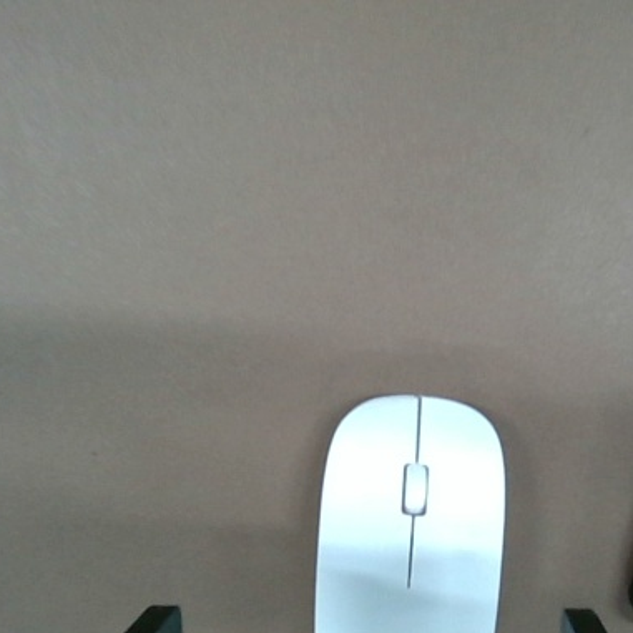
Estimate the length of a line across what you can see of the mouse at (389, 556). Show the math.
Real span ≈ 5.5 cm
Edge pixels: (318, 552), (501, 563)
Apparent span = √((501 − 318)² + (563 − 552)²) = 183 px
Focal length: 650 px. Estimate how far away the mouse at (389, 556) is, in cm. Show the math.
Distance from the camera = focal length × real span ÷ apparent span = 650 × 5.5 ÷ 183 = 19.5 cm
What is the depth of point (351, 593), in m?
0.196
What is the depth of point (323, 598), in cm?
19.6
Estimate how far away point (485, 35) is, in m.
0.193
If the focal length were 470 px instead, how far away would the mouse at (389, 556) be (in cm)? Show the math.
Distance from the camera = focal length × real span ÷ apparent span = 470 × 5.5 ÷ 183 = 14.1 cm
